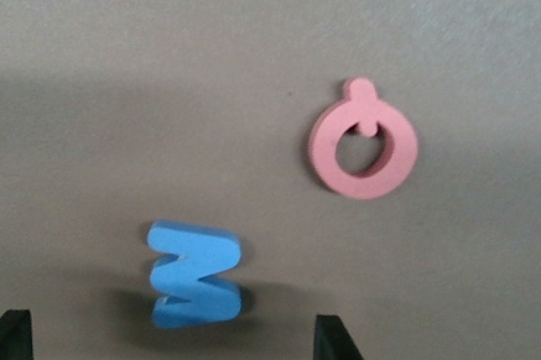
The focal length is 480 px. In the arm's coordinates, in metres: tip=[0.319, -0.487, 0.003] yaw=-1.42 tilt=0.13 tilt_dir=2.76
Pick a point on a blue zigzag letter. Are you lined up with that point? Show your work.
Blue zigzag letter: at (194, 275)
Where the gripper would land: (175, 330)
Error right in the image ≈ 0.007 m
Error up in the image ≈ 0.020 m
Image right, in the arm's axes = (cos(yaw), sin(yaw)) = (cos(-1.42), sin(-1.42)) = (0.150, -0.989)
Image up, in the arm's axes = (-sin(yaw), cos(yaw)) = (0.989, 0.150)
Move = error right × image right + error up × image up = 0.007 × (0.150, -0.989) + 0.020 × (0.989, 0.150) = (0.021, -0.004) m
Goal = tip + move = (0.319, -0.487) + (0.021, -0.004) = (0.340, -0.491) m
Distance to move = √(0.021² + (-0.004)²) = 0.021 m
Lined up (within 0.02 m)? 0.021 ≥ 0.02, so no
